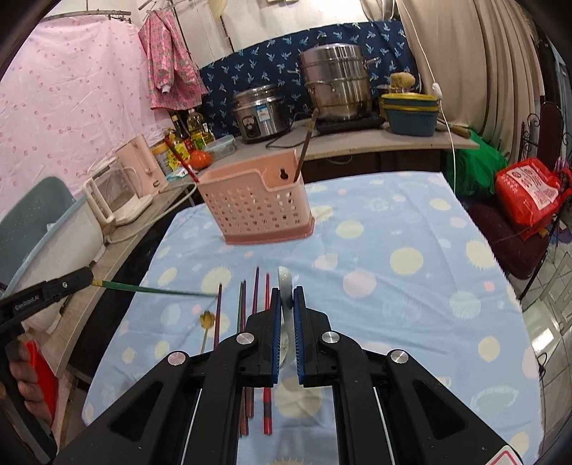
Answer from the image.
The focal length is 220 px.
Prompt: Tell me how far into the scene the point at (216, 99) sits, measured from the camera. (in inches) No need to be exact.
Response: 43 inches.

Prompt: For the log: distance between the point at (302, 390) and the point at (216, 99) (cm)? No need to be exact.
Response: 141 centimetres.

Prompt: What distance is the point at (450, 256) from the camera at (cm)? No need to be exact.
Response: 27 centimetres.

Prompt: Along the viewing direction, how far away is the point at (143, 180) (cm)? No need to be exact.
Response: 67 centimetres.

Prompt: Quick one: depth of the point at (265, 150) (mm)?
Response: 846 millimetres.

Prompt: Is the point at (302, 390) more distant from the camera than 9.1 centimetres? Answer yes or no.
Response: Yes.

